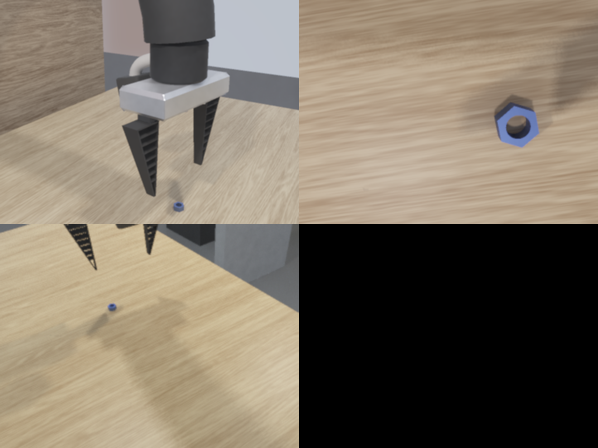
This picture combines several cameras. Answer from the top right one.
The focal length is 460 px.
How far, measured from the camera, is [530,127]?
0.16 m

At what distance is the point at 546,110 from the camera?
164 millimetres

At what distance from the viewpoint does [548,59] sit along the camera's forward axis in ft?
0.53

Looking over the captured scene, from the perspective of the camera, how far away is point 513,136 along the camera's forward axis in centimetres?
16.1

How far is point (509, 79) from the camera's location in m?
0.16

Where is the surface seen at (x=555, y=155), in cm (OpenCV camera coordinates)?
(3.8, 1.5, 16.8)

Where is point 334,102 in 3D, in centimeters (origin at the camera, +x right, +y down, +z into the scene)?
(-3.9, -0.3, 15.8)

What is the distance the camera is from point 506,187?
0.558ft

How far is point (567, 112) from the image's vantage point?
16.5 cm

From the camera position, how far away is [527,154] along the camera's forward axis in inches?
6.60

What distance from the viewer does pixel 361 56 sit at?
0.510 feet
